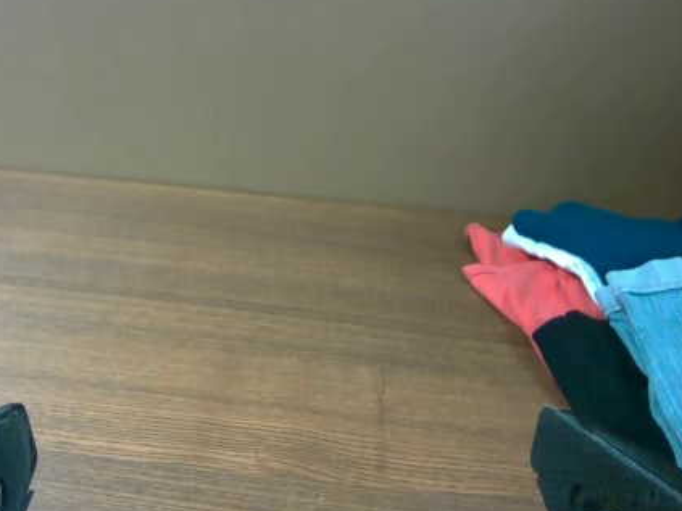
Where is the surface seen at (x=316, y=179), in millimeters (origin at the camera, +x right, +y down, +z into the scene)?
(-29, -89, 610)

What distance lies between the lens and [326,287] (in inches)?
18.35

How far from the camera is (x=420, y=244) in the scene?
56.3cm

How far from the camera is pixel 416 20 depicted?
523 mm

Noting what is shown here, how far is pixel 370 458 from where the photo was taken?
31.7 centimetres

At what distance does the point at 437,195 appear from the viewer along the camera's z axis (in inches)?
24.72

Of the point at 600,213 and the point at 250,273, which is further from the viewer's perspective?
the point at 600,213

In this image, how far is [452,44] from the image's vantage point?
1.761 ft

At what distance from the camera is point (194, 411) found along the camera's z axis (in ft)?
1.070

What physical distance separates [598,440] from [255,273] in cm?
40.6

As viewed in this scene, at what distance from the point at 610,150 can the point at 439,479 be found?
0.453 m

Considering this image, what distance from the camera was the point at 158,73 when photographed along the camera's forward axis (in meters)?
0.538

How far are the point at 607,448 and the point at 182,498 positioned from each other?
252mm

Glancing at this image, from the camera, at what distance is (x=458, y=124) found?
1.913 ft

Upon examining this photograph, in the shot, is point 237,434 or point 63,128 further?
point 63,128

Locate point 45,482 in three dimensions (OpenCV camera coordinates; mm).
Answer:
(-158, 122, 269)

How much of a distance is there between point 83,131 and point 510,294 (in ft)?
1.591

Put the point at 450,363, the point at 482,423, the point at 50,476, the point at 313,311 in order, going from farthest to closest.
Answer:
1. the point at 313,311
2. the point at 450,363
3. the point at 482,423
4. the point at 50,476

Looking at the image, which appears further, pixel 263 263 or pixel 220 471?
pixel 263 263

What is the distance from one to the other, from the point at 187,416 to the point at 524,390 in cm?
23.6

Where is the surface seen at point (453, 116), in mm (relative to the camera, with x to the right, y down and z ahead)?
(122, -151, 577)

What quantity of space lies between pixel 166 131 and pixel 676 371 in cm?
51.1

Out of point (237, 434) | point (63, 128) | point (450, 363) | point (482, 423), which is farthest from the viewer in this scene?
point (63, 128)
